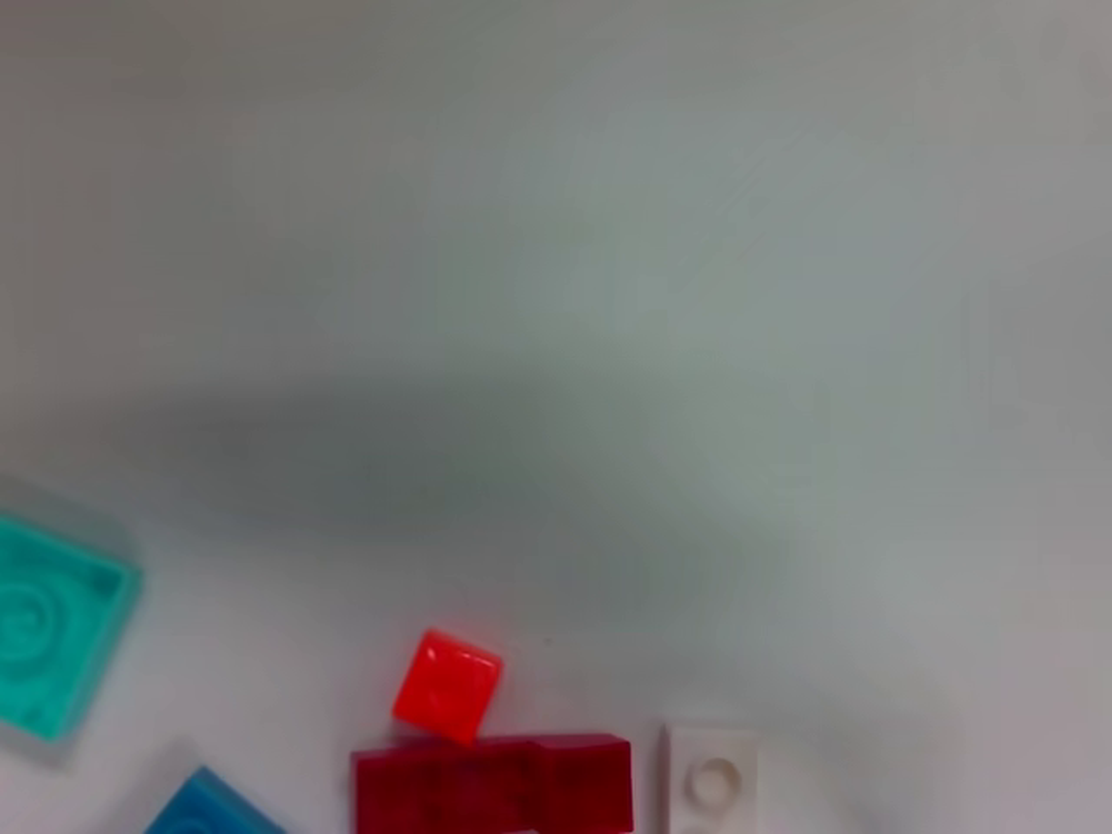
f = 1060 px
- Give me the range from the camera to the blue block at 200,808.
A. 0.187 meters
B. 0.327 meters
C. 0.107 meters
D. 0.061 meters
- A
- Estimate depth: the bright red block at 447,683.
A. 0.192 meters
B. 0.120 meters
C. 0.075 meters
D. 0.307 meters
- A
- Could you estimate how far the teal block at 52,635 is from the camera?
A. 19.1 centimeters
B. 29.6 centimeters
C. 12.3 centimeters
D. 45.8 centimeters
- A
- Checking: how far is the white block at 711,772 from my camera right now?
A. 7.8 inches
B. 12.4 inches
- A
